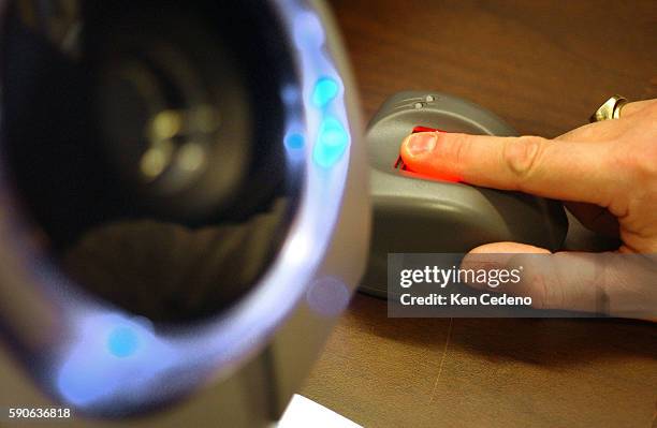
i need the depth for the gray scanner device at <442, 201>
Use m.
roughly 0.368 m
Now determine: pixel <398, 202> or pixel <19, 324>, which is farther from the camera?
pixel <398, 202>
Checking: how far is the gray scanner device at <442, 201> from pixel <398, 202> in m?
roughly 0.016 m
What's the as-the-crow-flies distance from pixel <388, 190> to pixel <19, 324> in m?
roughly 0.144 m
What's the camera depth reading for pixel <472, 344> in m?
roughly 0.378 m
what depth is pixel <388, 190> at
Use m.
roughly 0.369 m
